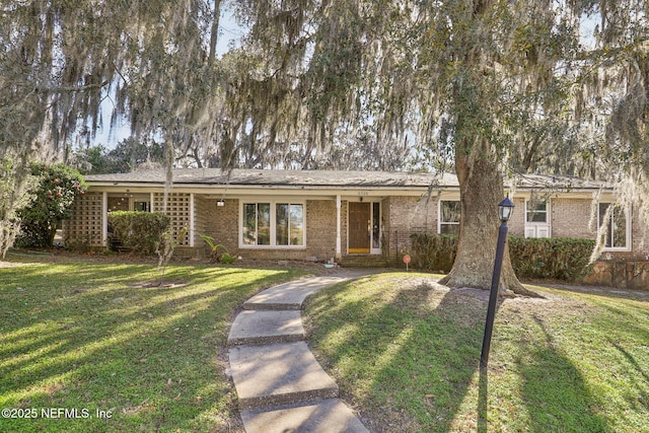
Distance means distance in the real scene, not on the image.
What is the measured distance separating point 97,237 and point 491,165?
39.6 feet

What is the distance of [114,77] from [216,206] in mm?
6777

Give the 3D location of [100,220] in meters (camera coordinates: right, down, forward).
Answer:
(-7.59, 0.14, 11.73)

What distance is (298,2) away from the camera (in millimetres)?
6703

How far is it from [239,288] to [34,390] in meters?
3.96

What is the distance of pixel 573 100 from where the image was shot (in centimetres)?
677

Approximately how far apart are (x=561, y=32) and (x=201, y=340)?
6688mm

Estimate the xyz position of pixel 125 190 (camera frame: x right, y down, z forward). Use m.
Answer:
(-6.73, -0.89, 11.67)

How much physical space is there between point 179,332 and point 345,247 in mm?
9257

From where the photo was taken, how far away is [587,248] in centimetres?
1028

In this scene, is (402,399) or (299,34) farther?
(299,34)

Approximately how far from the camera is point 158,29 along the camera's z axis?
5.72 meters

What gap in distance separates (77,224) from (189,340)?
33.4 feet

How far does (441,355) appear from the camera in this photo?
3.88m

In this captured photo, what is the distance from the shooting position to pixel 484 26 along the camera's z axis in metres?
4.68

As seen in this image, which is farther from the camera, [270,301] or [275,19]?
[275,19]

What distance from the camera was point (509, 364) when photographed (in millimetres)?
3793

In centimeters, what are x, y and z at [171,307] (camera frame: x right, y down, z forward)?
(-232, 139, 525)

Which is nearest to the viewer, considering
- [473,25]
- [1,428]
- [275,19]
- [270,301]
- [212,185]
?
[1,428]

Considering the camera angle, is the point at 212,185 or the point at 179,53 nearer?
the point at 179,53

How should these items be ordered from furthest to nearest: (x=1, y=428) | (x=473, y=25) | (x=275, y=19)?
(x=275, y=19)
(x=473, y=25)
(x=1, y=428)

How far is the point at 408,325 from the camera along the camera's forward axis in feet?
14.9

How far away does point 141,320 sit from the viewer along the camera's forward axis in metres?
4.59
